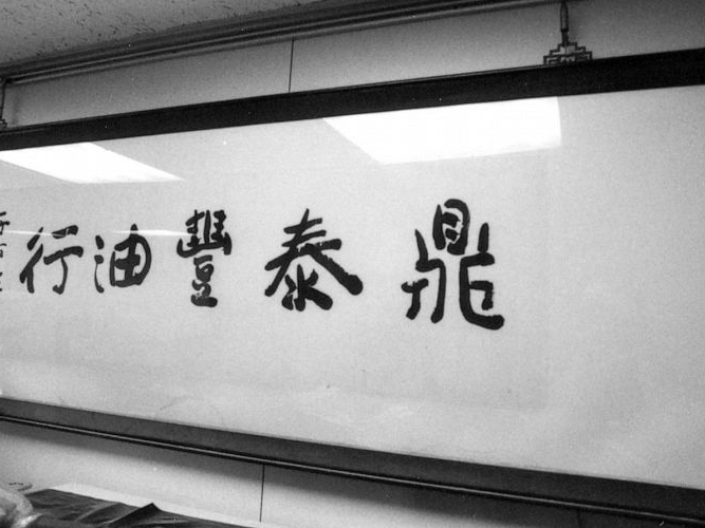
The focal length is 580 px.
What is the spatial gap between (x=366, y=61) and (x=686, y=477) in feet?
4.04

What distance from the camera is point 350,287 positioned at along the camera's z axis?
4.85 ft

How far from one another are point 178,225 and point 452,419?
3.07 ft

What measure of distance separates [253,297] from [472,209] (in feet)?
2.03

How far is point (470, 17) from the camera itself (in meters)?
1.53

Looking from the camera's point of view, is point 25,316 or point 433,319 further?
point 25,316

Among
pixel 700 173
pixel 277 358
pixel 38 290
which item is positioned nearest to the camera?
pixel 700 173

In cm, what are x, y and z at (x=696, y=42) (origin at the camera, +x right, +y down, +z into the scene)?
(77, -50, 135)

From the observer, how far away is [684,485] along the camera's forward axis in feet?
3.97

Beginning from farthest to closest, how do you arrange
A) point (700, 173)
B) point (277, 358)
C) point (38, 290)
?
point (38, 290) > point (277, 358) > point (700, 173)

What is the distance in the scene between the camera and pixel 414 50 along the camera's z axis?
1.57 meters

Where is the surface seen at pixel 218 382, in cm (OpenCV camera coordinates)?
(-37, 32, 158)

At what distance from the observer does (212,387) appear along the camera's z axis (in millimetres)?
1587

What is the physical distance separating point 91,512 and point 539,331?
1.18 metres

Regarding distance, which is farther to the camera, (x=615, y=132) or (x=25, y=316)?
(x=25, y=316)

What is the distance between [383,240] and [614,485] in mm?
719

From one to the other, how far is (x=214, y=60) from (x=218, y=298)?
76 cm

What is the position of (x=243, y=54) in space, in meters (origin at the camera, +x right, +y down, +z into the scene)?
(-0.34, -0.65, 1.76)

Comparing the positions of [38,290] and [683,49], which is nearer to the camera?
[683,49]

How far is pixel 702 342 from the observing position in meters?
1.22

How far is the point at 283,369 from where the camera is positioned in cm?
152

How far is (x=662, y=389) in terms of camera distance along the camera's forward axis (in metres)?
1.24

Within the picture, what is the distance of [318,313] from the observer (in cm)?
150
